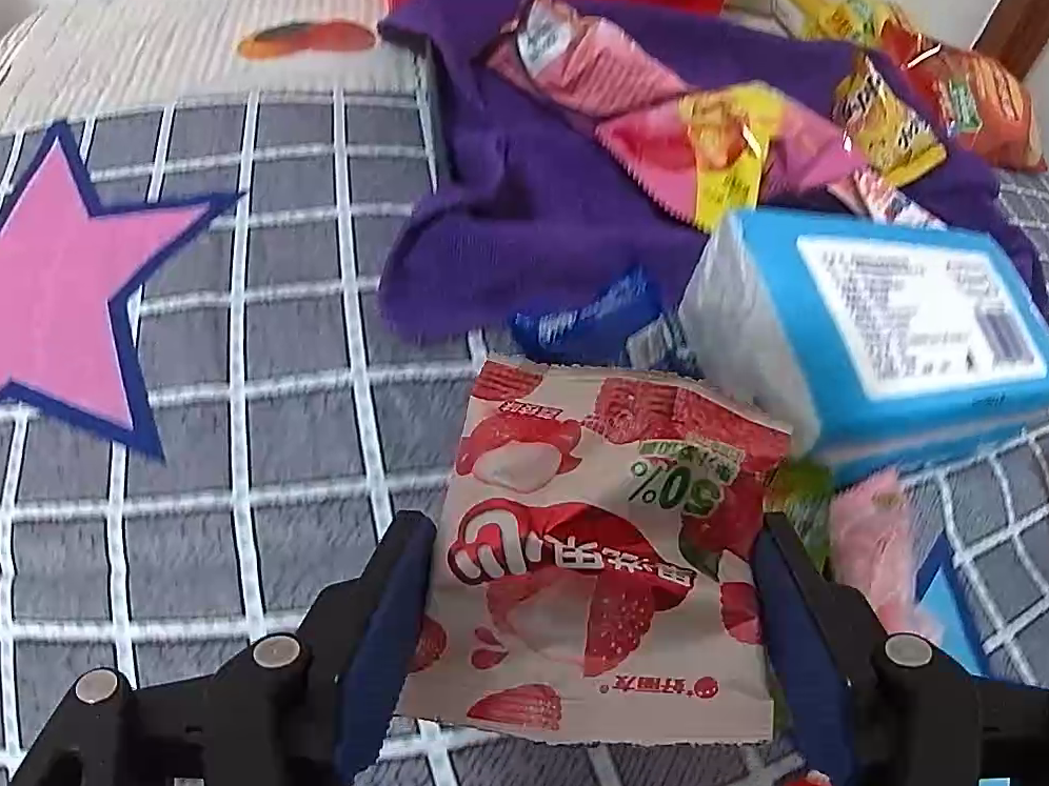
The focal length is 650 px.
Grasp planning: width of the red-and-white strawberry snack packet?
About 55 millimeters, judging by the image.
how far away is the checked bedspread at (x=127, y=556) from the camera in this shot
Around 147 millimeters.
